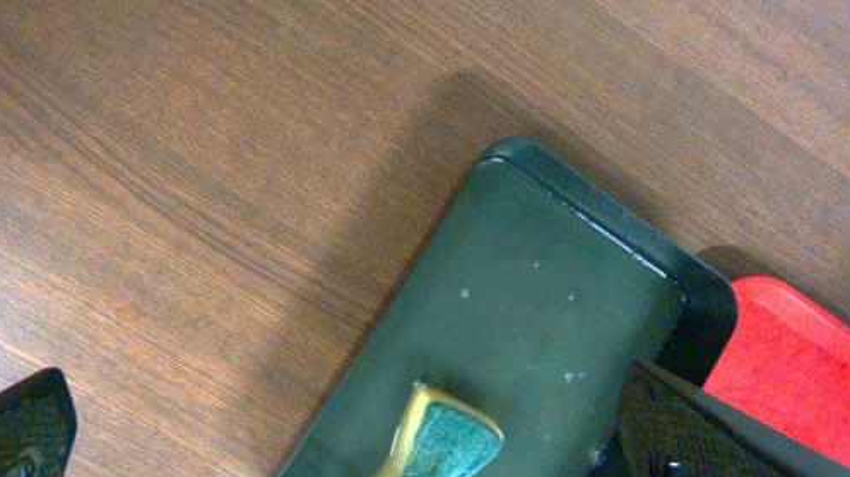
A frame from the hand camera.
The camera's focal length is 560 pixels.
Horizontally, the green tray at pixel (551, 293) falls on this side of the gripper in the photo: right
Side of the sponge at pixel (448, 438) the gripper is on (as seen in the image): left
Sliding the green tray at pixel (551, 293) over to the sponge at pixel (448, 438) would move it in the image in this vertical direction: down.
